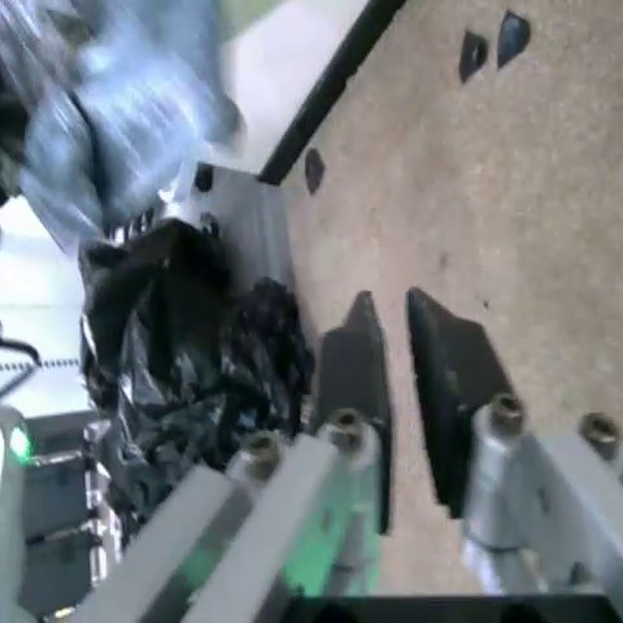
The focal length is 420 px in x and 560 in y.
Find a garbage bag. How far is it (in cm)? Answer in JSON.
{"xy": [195, 366], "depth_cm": 80.8}
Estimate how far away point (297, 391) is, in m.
0.804
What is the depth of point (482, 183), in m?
0.542
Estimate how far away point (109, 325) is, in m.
0.852
